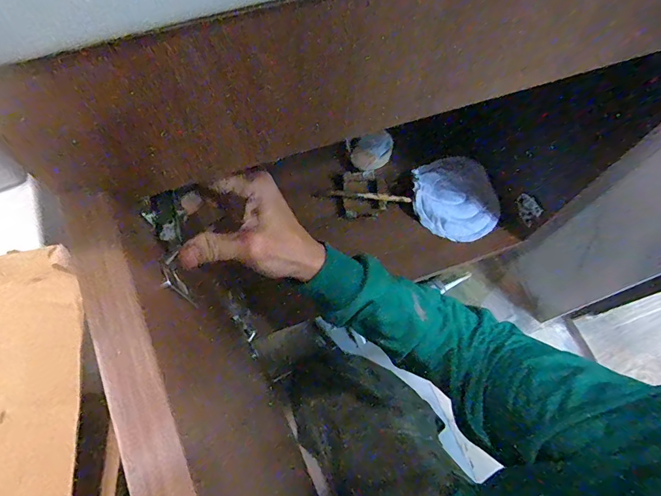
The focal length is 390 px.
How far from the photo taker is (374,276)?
1.215ft

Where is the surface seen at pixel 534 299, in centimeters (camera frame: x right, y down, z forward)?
(45.9, 11.5, 87.8)

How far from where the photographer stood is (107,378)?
6.44 inches

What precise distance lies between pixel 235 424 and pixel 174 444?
0.18 metres

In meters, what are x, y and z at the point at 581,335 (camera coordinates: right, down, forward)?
(0.554, 0.192, 0.862)

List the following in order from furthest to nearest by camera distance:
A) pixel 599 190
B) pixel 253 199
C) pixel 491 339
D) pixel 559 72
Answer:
pixel 599 190 > pixel 559 72 > pixel 491 339 > pixel 253 199

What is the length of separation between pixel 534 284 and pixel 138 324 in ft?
2.78

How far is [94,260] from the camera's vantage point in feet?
0.61

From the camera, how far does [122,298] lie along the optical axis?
7.19 inches

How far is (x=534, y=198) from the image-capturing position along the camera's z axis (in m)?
0.64

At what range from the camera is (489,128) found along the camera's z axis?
0.60 m

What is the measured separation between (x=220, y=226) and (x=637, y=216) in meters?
0.60

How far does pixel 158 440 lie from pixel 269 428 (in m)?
0.20

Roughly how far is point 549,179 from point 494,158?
0.09m

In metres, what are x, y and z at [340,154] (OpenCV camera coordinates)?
(0.018, -0.165, 0.687)

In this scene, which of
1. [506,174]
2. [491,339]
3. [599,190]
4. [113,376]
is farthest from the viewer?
[506,174]

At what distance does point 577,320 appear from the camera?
0.86 meters

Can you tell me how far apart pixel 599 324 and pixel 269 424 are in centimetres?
81.0

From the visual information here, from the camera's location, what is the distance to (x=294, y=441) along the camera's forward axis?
0.35 m

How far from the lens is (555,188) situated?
606 millimetres

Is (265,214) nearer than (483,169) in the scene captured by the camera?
Yes

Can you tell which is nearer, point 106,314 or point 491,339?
point 106,314

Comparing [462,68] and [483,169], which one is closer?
[462,68]
